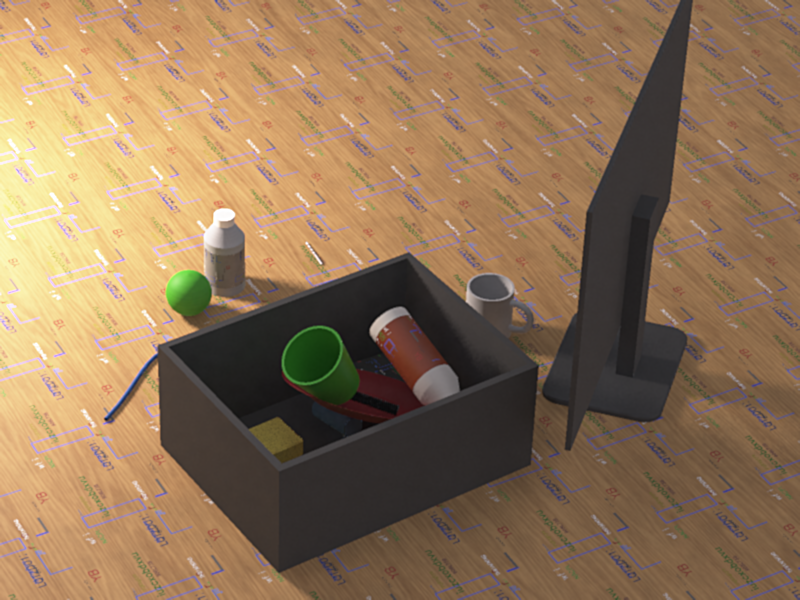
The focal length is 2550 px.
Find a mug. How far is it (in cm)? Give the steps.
Position in the image: (497, 302)
Edges: (472, 277), (530, 327)
Apparent size = √((530 − 472)² + (327 − 277)²) = 77 px
Real size ≈ 11.1 cm
Depth = focal length × real size / apparent size = 2550 × 11.1 / 77 = 367.6 cm
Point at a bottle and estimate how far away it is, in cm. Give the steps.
Position in the image: (414, 356)
Edges: (383, 315), (444, 397)
Apparent size = √((444 − 383)² + (397 − 315)²) = 102 px
Real size ≈ 14.3 cm
Depth = focal length × real size / apparent size = 2550 × 14.3 / 102 = 357.5 cm
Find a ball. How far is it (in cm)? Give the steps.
Position in the image: (188, 292)
Edges: (166, 293), (211, 293)
Apparent size = 211 − 166 = 45 px
Real size ≈ 6.4 cm
Depth = focal length × real size / apparent size = 2550 × 6.4 / 45 = 362.7 cm
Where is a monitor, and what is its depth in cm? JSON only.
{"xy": [619, 262], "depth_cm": 340.0}
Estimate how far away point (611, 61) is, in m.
4.275
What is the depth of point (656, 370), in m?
3.585
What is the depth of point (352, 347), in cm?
353.9
